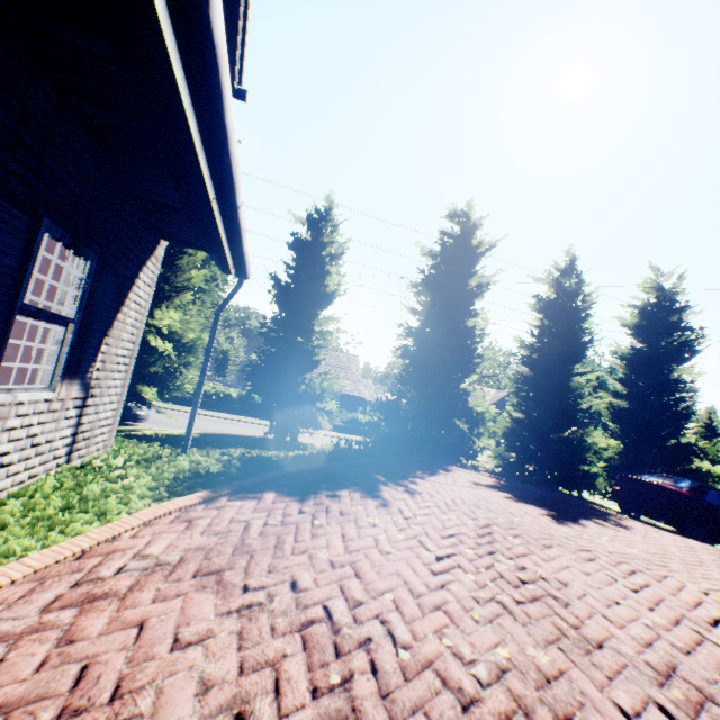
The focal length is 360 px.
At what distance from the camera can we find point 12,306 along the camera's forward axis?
2893 millimetres

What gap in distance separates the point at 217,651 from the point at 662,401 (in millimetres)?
21687

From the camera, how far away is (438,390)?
544 inches

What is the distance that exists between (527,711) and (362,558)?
1677 mm

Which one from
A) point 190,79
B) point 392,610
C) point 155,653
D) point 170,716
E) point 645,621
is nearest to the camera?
point 170,716

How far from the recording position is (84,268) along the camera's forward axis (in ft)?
12.8

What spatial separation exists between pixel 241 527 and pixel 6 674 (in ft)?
6.63

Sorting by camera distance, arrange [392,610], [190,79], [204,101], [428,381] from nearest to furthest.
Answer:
[190,79] < [204,101] < [392,610] < [428,381]

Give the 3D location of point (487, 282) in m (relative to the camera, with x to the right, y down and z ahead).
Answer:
(4.99, -3.01, 14.08)

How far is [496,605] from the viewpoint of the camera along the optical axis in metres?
3.03

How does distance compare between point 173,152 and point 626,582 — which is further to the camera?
point 626,582

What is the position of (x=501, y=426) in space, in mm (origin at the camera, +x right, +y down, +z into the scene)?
(6428, 3048, 16391)

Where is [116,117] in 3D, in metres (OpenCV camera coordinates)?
(-2.06, -2.05, 3.04)

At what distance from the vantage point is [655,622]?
319 cm

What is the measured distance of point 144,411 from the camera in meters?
16.0

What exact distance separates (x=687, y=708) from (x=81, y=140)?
20.7ft

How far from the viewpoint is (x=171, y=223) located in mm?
5105

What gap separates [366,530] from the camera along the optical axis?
4102mm

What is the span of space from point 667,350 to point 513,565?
17.8 metres

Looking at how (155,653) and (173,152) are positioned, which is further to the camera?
(173,152)

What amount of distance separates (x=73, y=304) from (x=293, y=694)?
4083 mm

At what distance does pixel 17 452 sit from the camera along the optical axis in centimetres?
340

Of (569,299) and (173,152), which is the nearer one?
(173,152)
